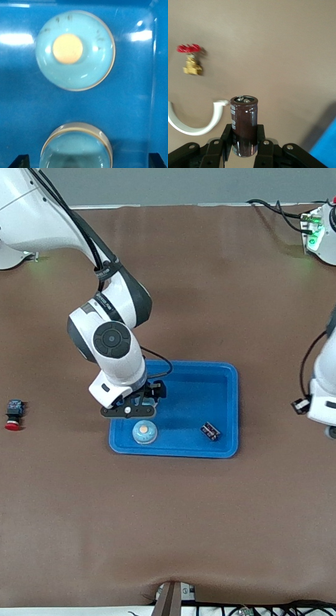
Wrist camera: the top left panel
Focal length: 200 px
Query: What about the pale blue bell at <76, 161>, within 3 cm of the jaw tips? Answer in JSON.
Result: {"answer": true}
